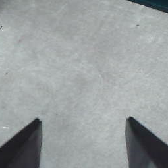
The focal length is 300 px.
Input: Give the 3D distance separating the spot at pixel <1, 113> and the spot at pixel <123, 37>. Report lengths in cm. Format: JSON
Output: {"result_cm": 17.7}
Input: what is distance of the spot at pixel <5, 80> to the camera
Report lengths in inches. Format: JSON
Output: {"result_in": 15.3}
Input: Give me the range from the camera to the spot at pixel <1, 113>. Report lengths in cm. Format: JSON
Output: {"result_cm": 37.4}
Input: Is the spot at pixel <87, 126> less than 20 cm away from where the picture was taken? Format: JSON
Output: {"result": false}
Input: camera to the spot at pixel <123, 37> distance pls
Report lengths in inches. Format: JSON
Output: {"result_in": 14.0}
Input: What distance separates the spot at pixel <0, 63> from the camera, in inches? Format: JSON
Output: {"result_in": 15.8}
